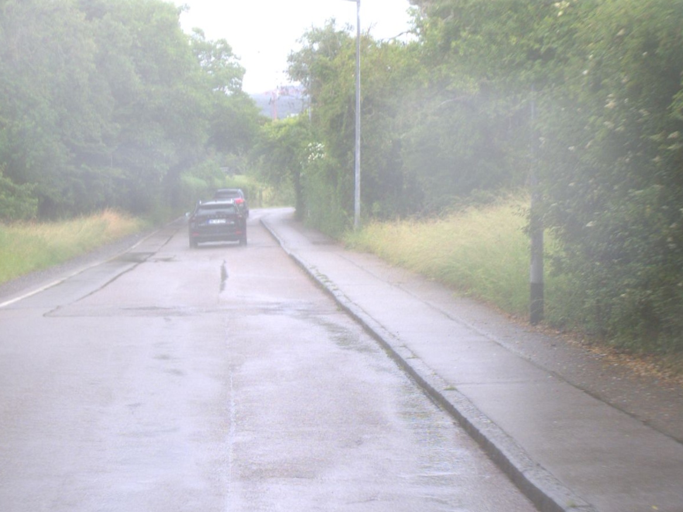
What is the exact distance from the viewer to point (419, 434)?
13017 mm

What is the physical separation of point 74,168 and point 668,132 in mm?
62020

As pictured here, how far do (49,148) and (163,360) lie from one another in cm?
5246

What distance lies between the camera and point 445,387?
598 inches

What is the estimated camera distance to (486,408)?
13.7m

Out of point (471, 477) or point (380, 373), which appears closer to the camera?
point (471, 477)

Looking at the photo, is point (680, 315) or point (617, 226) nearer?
point (680, 315)

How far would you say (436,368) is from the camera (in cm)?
1678

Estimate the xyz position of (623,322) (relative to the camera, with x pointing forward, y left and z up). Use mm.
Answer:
(18091, -2516, -586)

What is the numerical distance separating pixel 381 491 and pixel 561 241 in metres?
10.4

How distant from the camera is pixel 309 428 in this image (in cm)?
1318

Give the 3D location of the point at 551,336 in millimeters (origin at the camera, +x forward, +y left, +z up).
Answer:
(19836, -2057, -782)

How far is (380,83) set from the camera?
5675 cm

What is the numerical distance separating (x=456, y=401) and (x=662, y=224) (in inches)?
78.9

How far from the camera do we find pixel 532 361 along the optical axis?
17.1 m

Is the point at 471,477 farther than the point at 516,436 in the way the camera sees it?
No

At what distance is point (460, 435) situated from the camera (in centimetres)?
1305

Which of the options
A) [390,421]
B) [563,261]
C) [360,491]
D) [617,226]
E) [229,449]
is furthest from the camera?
[563,261]

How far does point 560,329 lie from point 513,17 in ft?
12.0

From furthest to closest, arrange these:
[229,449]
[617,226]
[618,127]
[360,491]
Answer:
[617,226] > [618,127] > [229,449] > [360,491]

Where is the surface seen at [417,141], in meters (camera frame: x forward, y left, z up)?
(58.21, -2.20, 3.28)

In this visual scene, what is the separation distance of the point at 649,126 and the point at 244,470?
16.4 ft

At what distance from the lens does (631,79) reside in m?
15.3
